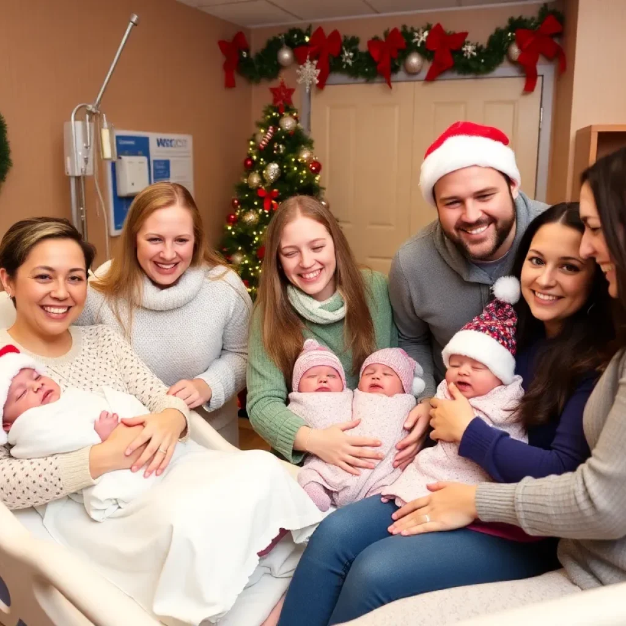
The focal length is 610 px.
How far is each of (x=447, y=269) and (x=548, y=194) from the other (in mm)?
2666

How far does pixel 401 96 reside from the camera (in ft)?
14.4

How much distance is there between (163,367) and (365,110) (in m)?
3.16

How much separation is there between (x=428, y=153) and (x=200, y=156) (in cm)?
280

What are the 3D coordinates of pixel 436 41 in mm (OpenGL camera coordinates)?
(822, 1808, -4066)

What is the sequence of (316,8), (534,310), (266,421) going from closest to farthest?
1. (534,310)
2. (266,421)
3. (316,8)

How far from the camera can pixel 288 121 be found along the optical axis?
4.12 metres

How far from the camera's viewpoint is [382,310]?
76.7 inches

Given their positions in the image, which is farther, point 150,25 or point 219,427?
point 150,25

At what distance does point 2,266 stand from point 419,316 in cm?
120

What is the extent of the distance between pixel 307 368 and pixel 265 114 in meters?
2.96

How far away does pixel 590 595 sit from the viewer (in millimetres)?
899

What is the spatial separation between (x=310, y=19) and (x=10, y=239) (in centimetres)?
351

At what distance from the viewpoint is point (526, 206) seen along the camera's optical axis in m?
1.81

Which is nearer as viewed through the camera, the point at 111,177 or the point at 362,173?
the point at 111,177

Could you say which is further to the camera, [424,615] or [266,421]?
[266,421]

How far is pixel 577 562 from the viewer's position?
1.14 meters

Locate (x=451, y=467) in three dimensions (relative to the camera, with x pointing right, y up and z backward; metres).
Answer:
(0.32, -0.36, -1.42)

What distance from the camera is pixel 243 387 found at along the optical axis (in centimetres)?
210

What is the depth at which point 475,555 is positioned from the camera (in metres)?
1.25

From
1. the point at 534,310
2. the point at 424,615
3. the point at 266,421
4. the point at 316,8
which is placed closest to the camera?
the point at 424,615

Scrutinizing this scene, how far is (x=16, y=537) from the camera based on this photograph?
1166 mm

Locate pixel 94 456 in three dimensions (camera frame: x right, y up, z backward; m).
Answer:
(-0.49, -0.32, -1.35)
